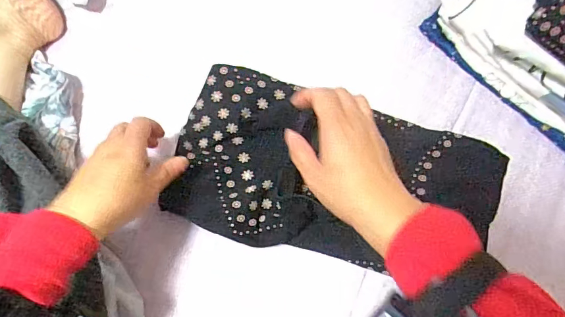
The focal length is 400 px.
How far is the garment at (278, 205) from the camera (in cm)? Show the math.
Opposite edges: (179, 135), (487, 229)
True span: about 35.5 cm
Span in the image = sqrt((487 - 179)^2 + (229 - 135)^2) = 322 px
Distance from the camera = focal length * true span / span in the image = 400 * 35.5 / 322 = 44.1 cm
